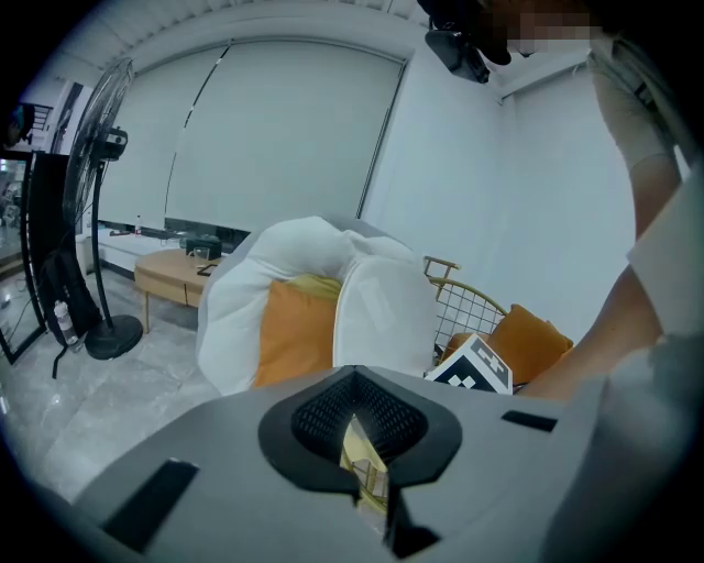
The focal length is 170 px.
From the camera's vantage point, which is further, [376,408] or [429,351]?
[429,351]

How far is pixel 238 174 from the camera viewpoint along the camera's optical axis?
102.6cm

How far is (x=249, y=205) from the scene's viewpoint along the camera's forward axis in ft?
3.663

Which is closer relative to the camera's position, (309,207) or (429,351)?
(429,351)

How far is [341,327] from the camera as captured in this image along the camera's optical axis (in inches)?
10.60

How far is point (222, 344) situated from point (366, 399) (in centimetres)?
50.3

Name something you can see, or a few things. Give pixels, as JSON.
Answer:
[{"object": "low wooden table", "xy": [176, 278]}, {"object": "black pedestal fan", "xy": [109, 142]}]

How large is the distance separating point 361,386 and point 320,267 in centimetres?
44.6

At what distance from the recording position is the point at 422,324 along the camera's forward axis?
1.292 feet

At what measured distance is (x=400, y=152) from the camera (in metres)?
0.956

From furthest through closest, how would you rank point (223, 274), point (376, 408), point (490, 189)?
point (490, 189)
point (223, 274)
point (376, 408)

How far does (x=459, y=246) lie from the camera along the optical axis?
120.4 cm

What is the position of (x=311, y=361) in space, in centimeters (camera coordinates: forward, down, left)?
(43.2, 22.6, 11.1)

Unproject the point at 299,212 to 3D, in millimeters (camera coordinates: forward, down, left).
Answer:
(1185, -525, 396)

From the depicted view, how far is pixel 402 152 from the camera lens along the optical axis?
0.955 metres

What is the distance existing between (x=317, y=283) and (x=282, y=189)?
100.6 centimetres

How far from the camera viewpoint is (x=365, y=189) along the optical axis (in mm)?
1174

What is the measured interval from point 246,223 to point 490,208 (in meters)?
2.050
